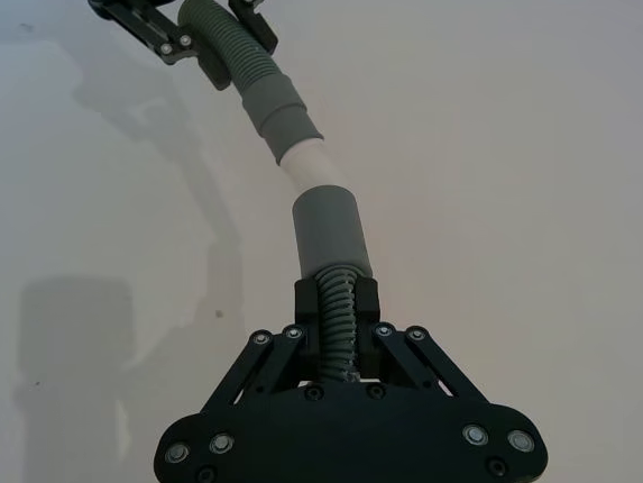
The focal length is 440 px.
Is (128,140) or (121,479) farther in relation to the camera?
(128,140)

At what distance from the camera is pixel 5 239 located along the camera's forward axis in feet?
0.786

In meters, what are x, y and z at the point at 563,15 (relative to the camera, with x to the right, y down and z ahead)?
(0.224, -0.209, 0.403)

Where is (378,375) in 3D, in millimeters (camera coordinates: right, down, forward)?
(20, 46, 151)

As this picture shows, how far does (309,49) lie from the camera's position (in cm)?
35.9

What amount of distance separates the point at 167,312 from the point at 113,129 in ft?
0.439

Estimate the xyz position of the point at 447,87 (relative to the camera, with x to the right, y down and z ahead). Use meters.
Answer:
(0.103, -0.127, 0.360)

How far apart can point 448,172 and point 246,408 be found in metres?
0.252

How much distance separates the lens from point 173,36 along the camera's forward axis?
204mm

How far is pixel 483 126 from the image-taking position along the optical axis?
343 mm

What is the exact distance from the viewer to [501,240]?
0.293 meters

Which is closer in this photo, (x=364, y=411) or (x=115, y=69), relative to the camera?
(x=364, y=411)

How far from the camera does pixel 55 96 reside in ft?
0.960

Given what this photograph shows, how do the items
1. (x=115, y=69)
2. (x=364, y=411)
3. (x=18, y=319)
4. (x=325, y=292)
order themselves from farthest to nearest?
(x=115, y=69) → (x=18, y=319) → (x=325, y=292) → (x=364, y=411)

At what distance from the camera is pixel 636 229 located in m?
0.303

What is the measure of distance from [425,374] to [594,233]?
9.05 inches

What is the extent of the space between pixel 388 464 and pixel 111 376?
0.575 ft

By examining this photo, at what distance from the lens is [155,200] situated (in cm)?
27.3

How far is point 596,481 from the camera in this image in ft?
0.757

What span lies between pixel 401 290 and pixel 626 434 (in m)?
0.145

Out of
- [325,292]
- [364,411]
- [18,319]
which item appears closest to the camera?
[364,411]

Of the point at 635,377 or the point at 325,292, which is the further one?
the point at 635,377

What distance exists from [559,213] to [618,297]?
6.6cm
